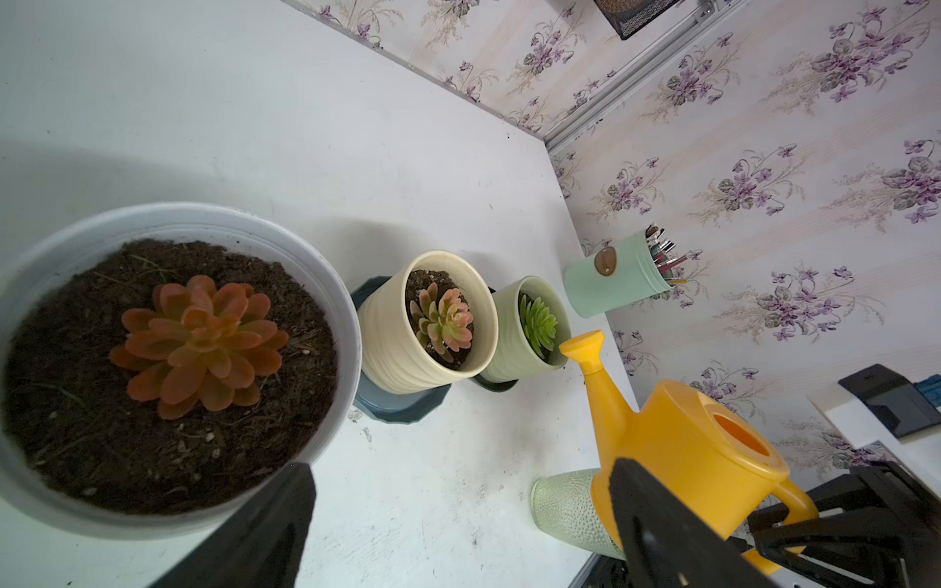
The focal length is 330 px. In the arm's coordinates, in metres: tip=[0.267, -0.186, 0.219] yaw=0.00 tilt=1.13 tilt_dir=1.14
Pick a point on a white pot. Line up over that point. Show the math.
White pot: pixel (327, 285)
Going straight down, the gripper lands at: (269, 480)
Offset right in the image ≈ -0.021 m (measured parallel to the ground, though from here the point appears right of the landing spot)
Offset up in the image ≈ 0.093 m
Image right, in the arm's axes = (cos(yaw), sin(yaw)) = (cos(0.00), sin(0.00)) = (1.000, 0.000)
Image up, in the arm's axes = (-sin(yaw), cos(yaw)) = (0.000, 1.000)
Move = offset right × image right + offset up × image up = -0.021 × (1.000, 0.000) + 0.093 × (0.000, 1.000) = (-0.021, 0.093) m
Goal = tip + move = (0.267, -0.186) + (-0.021, 0.093) = (0.246, -0.093) m
Distance to move = √((-0.021)² + 0.093²) = 0.095 m
Lined up already (within 0.02 m)? 0.095 ≥ 0.02, so no
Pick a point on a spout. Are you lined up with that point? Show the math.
Spout: pixel (586, 351)
Going straight down, the gripper lands at: (269, 480)
Offset right in the image ≈ 0.202 m
Offset up in the image ≈ 0.095 m
Image right, in the arm's axes = (cos(yaw), sin(yaw)) = (cos(0.00), sin(0.00)) = (1.000, 0.000)
Image up, in the arm's axes = (-sin(yaw), cos(yaw)) = (0.000, 1.000)
Move = offset right × image right + offset up × image up = 0.202 × (1.000, 0.000) + 0.095 × (0.000, 1.000) = (0.202, 0.095) m
Goal = tip + move = (0.267, -0.186) + (0.202, 0.095) = (0.469, -0.091) m
Distance to move = √(0.202² + 0.095²) = 0.223 m
Lined up (within 0.02 m)? 0.223 ≥ 0.02, so no
